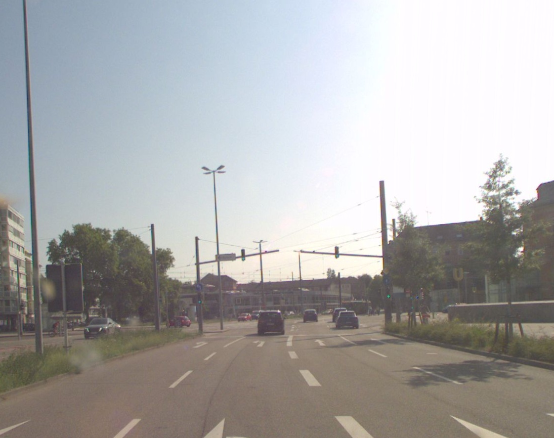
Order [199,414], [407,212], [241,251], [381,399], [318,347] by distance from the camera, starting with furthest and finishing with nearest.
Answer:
[241,251] > [407,212] > [318,347] > [381,399] > [199,414]

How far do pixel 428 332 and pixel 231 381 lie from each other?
14.9 metres

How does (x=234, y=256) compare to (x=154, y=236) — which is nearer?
(x=154, y=236)

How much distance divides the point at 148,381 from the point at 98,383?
1154mm

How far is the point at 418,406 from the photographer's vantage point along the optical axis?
7691 millimetres

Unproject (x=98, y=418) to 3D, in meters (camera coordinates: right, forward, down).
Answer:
(-2.69, 6.53, 2.92)

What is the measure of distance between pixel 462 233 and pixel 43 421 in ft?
48.5

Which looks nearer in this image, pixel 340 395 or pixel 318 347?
pixel 340 395

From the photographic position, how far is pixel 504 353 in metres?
15.3

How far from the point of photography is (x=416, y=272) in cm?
2814

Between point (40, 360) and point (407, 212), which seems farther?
point (407, 212)

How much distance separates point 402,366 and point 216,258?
23.7 m

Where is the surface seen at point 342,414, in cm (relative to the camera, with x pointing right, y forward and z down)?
(98, 701, 289)

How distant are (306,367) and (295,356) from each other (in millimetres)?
3153

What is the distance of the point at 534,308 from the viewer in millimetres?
33475

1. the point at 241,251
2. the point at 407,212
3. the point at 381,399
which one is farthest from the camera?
the point at 241,251

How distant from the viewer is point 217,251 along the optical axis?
43053mm

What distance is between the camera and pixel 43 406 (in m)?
7.49

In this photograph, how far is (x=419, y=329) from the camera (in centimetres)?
2464

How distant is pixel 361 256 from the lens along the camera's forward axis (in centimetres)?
3651

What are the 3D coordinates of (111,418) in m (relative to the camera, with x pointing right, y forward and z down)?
(-2.48, 6.56, 2.92)

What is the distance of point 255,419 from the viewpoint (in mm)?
6569

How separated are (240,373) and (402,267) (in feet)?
58.3
